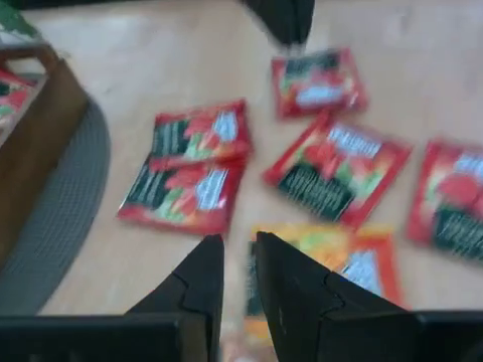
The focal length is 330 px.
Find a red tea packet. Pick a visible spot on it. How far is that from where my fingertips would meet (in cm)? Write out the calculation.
Where the fingertips would meet: at (236, 241), depth ≈ 11.0 cm
Red tea packet: at (318, 84), depth ≈ 25.1 cm
Ahead = object depth - fingertip depth = 25.1 - 11.0 = 14.1 cm
Right of the fingertips ≈ 7.7 cm
Down from the fingertips ≈ -9.6 cm
Total distance = sqrt(ahead^2 + right^2 + down^2) = sqrt(14.1^2 + 7.7^2 + (-9.6)^2) = 18.7 cm
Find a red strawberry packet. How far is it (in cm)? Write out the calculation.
Pixel: (336, 170)
Opposite edges: (300, 138), (383, 194)
Apparent size = sqrt((383 - 300)^2 + (194 - 138)^2) = 100 px
Physical size ≈ 6.4 cm
Distance from the camera = focal length * physical size / apparent size = 330 * 6.4 / 100 = 21.1 cm
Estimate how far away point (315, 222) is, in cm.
19.0
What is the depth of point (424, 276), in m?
0.161
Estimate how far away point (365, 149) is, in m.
0.207
